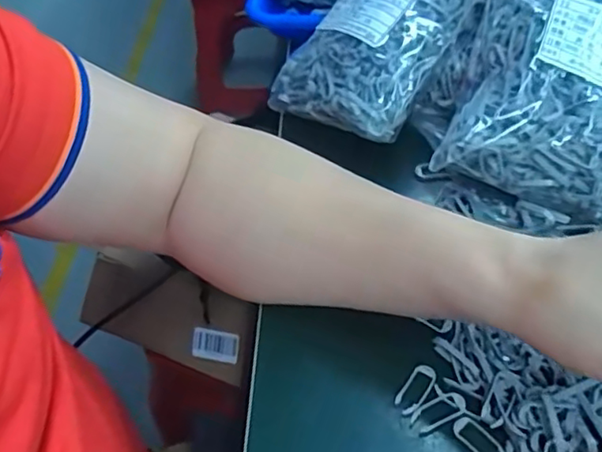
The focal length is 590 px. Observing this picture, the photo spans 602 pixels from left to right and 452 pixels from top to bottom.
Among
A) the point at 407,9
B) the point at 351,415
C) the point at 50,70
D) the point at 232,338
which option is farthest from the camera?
the point at 232,338

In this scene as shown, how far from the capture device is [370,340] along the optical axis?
34.5 cm

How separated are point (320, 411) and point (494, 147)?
0.18 metres

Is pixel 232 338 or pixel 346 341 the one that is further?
pixel 232 338

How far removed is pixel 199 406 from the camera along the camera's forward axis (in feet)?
2.28

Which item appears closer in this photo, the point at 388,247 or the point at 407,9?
the point at 388,247

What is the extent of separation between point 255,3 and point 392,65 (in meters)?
0.19

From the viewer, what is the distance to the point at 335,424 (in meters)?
0.33

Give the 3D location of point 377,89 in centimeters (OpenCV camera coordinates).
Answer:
(5.1, -9.1, 39.7)

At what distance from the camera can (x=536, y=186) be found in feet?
1.21

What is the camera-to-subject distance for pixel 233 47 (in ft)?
5.44

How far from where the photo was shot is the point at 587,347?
0.24 m

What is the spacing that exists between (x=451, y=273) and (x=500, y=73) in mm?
155

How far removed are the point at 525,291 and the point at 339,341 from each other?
0.415ft

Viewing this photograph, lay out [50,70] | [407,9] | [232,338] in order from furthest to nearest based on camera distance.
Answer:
[232,338]
[407,9]
[50,70]

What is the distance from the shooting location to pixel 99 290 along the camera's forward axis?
2.095 feet

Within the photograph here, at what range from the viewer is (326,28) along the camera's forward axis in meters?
0.43

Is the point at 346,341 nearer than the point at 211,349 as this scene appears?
Yes

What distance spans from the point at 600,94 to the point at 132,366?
54.2 centimetres

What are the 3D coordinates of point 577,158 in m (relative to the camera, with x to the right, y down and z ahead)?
(0.167, -0.041, 0.360)

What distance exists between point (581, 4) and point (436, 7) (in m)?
0.09

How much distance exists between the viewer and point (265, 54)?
1652mm

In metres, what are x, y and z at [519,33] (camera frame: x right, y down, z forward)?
(0.133, -0.117, 0.361)
